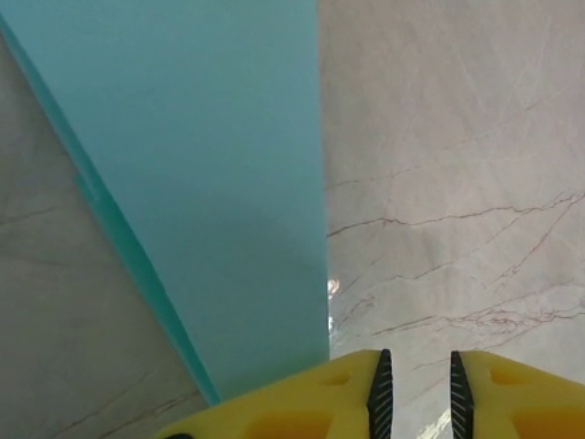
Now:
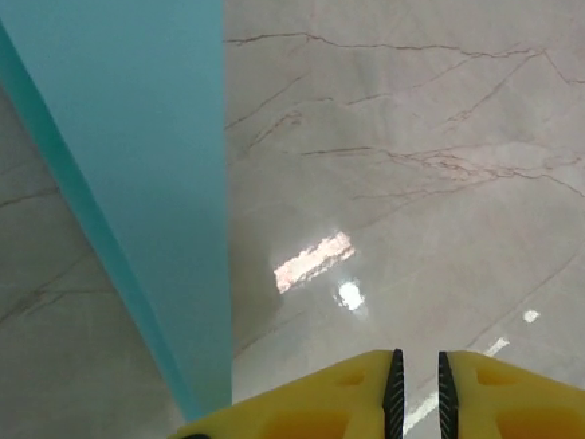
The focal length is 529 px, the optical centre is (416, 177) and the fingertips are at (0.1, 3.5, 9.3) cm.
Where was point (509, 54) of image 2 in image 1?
[555, 204]
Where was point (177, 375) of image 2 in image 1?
out of view
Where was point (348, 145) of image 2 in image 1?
[413, 318]
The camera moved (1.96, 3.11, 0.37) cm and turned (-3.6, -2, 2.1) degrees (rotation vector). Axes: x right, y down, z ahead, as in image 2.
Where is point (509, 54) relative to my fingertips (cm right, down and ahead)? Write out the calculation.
In image 1: (555, 204)
Lens distortion: small
Without the rotation = (555, 204) rotated by (3.6, 2, -2.1) degrees = (575, 165)
Shift in y = 165 - 54 = 111 px
Pixels from centre = 165 - 177 = -12 px
Depth = (focal length * move down - pixels from centre * move ahead) / shift = (529 * 3.11 - (-12) * 0.37) / 111 = (1645.19 - (-4.44)) / 111 = 1649.63 / 111 = 14.9 cm
Right of the camera = (x - centre x) * depth / focal length = (509 - 416) * 14.9 / 529 = 2.6 cm
Down from the camera = (y - centre y) * depth / focal length = (54 - 177) * 14.9 / 529 = -3.5 cm
Offset = (right, down, depth) - fingertips = (2.6, -3.5, 14.9) - (0.1, 3.5, 9.3) = (2.5, -7.0, 5.6) cm
Is that point where the fingertips would close? no
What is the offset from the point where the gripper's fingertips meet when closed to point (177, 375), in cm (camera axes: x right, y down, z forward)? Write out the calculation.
In image 1: out of view, so can't triangulate
Depth ≈ 9.7 cm
Right of the camera = (x - centre x) * depth / focal length = (177 - 416) * 9.7 / 529 = -4.4 cm
Down from the camera = (y - centre y) * depth / focal length = (375 - 177) * 9.7 / 529 = 3.6 cm
Offset = (right, down, depth) - fingertips = (-4.4, 3.6, 9.7) - (0.1, 3.5, 9.3) = (-4.5, 0.1, 0.4) cm
Is that point where the fingertips would close? maybe
